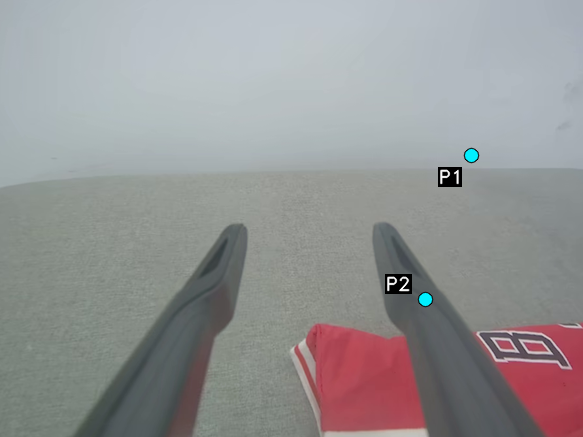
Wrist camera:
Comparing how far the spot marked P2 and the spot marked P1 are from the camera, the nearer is the spot marked P2.
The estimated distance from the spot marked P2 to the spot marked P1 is 788 mm.
